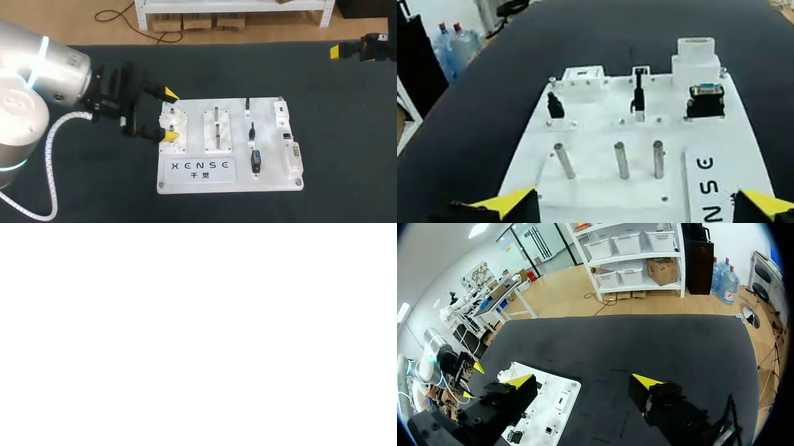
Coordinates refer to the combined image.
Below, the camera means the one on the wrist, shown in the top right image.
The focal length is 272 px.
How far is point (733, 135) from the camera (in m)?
0.264
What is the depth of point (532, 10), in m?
0.725
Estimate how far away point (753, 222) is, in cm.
8.7
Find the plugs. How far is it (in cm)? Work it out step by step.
Pixel: (704, 102)
Edge pixels: (688, 100), (723, 100)
Size in the image = 723 − 688 = 35 px
Actual size ≈ 3.6 cm
Distance = focal length × actual size / size in the image = 272 × 3.6 / 35 = 28.0 cm
